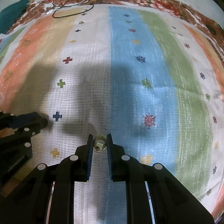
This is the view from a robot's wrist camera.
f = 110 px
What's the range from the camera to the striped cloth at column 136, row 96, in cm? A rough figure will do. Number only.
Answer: 15
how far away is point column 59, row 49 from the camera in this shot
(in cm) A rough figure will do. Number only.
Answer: 18
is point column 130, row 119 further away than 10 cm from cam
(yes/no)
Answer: yes
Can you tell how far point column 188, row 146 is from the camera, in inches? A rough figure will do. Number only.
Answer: 5
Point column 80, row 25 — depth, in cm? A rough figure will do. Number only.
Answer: 21
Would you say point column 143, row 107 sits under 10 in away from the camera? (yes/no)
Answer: yes
